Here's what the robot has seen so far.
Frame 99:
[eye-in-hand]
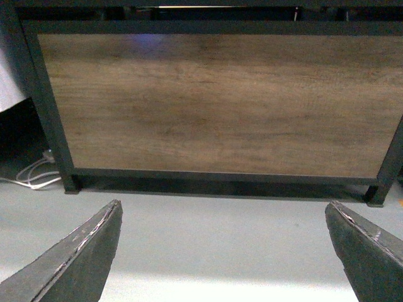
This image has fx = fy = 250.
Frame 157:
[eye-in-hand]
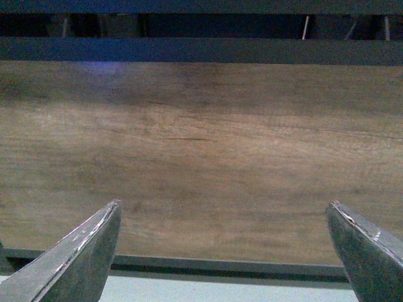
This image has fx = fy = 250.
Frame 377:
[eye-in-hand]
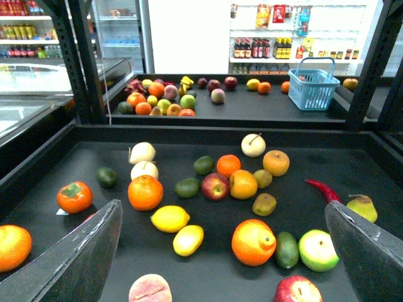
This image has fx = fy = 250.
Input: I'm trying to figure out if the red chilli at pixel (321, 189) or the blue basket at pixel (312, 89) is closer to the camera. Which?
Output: The red chilli.
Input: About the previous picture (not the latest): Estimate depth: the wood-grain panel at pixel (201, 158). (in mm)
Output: 415 millimetres.
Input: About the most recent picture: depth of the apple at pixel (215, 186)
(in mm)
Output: 719 millimetres.
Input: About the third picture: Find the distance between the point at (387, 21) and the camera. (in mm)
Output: 803 millimetres.
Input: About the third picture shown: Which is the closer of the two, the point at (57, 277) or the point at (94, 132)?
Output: The point at (57, 277).
